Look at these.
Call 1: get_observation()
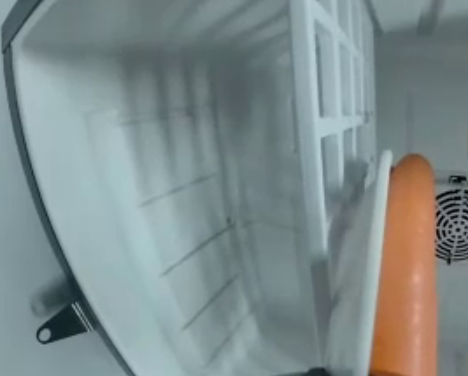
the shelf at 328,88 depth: 0.088 m
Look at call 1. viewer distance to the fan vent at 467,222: 0.189 m
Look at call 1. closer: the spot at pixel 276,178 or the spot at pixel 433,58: the spot at pixel 433,58
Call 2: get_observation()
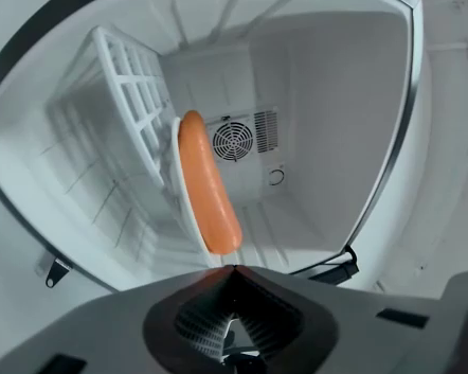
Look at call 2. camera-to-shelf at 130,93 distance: 0.098 m
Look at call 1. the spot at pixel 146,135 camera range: 0.228 m
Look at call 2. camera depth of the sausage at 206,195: 0.164 m
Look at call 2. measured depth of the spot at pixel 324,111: 0.212 m
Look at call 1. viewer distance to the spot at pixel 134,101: 0.218 m
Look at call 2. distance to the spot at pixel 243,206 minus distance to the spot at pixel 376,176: 0.251 m
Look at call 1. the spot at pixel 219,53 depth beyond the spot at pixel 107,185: 0.051 m
